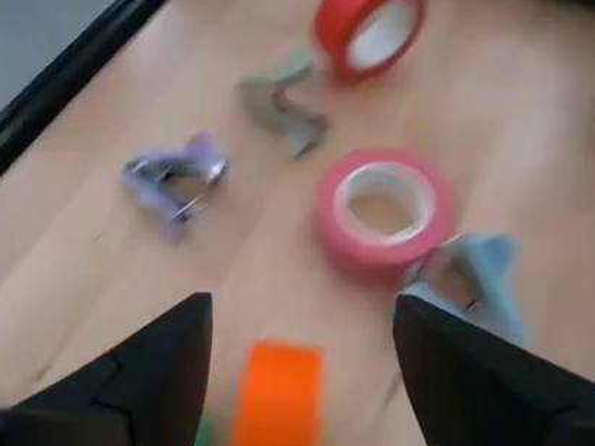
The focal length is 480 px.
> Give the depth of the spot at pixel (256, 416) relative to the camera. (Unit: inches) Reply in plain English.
The spot at pixel (256, 416) sits about 5.3 inches away.
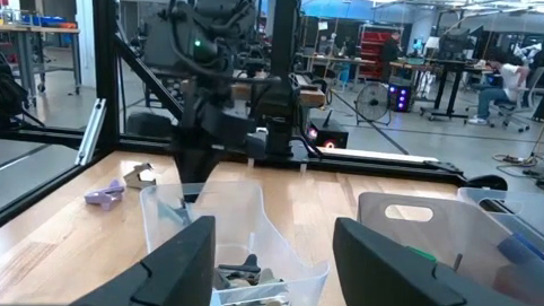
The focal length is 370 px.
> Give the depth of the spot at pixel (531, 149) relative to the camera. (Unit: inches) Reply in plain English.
The spot at pixel (531, 149) sits about 155.7 inches away.
